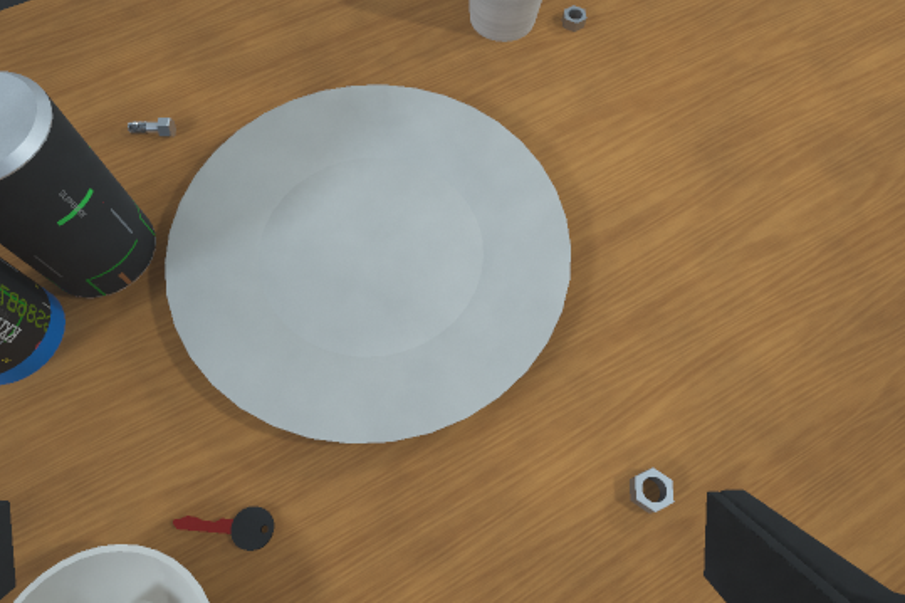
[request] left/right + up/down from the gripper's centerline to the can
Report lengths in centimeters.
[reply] Left 16.6 centimetres and up 7.4 centimetres
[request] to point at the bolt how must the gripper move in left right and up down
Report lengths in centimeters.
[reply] Left 17.1 centimetres and up 12.3 centimetres
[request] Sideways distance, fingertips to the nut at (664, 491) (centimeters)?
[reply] Right 13.6 centimetres
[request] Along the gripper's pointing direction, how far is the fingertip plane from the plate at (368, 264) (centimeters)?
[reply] About 27.9 centimetres
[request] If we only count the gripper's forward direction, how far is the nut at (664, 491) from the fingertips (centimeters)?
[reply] About 21.2 centimetres
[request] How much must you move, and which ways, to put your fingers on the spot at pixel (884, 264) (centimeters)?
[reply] Right 30.0 centimetres, up 3.3 centimetres and forward 28.3 centimetres
